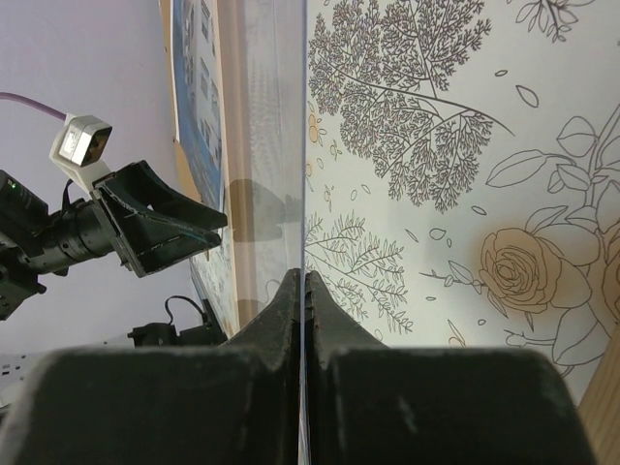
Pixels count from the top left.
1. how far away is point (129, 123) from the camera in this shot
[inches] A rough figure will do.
32 in
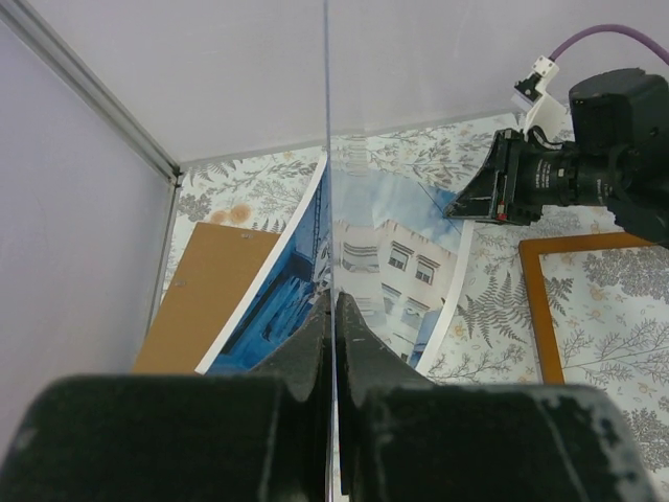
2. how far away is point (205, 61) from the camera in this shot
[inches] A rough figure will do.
24 in
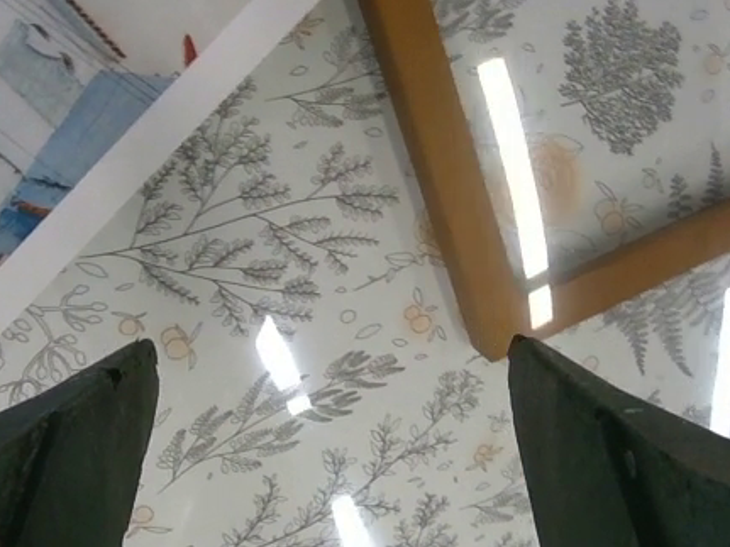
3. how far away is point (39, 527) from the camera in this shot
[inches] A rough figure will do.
4 in
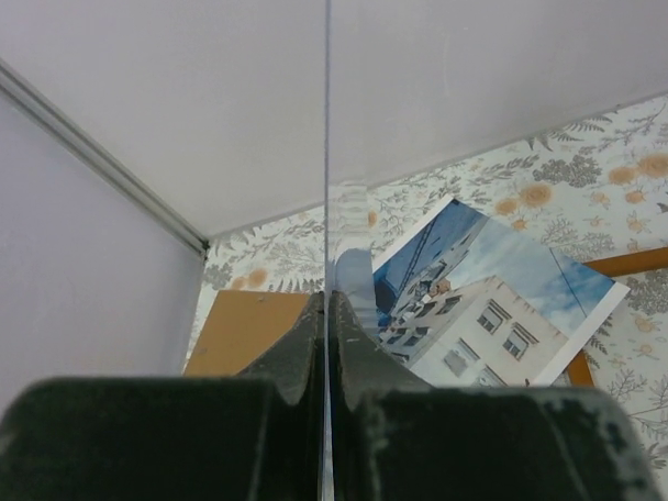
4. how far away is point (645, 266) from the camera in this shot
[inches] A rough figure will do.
19 in
